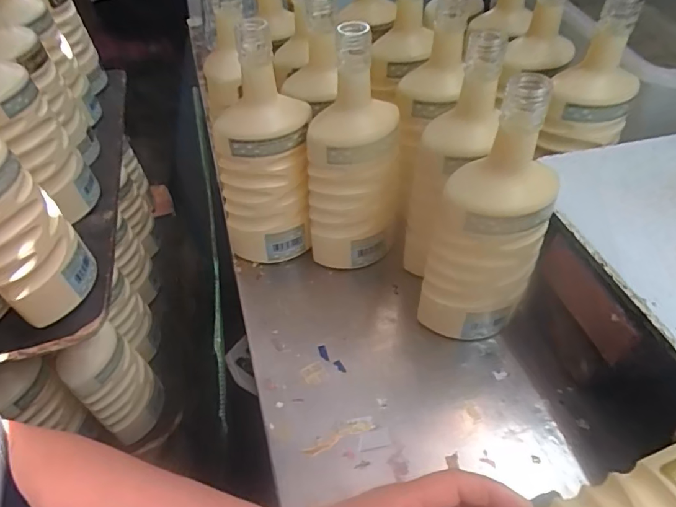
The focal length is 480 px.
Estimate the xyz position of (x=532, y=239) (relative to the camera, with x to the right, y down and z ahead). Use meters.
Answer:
(0.162, -0.012, 0.396)

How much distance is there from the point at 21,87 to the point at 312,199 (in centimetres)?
31.4

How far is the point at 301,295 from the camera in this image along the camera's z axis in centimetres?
52.6

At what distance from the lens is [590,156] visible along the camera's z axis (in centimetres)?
48.7

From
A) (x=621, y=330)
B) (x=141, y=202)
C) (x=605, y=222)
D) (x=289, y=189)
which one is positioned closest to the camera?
(x=621, y=330)

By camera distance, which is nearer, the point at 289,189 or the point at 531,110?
the point at 531,110

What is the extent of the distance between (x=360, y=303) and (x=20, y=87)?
41.1 cm

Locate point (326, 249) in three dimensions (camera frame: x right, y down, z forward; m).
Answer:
(-0.013, -0.004, 0.530)

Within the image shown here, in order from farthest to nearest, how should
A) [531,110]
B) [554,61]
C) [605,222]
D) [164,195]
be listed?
[164,195] > [554,61] > [605,222] > [531,110]

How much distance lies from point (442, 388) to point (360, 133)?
250mm

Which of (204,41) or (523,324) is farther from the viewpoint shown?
(204,41)

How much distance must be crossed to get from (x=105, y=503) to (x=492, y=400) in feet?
1.047

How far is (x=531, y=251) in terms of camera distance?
410mm

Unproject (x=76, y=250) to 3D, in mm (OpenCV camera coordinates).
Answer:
(-267, -3, 487)

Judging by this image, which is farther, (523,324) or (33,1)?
(33,1)

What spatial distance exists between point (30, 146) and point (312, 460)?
1.413ft

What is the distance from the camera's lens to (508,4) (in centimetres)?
56.4

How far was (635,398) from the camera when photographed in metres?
0.436

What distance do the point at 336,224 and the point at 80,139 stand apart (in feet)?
1.240

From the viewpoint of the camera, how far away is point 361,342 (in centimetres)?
48.3

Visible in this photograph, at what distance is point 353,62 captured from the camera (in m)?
0.414

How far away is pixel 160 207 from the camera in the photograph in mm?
1024

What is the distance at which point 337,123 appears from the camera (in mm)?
435
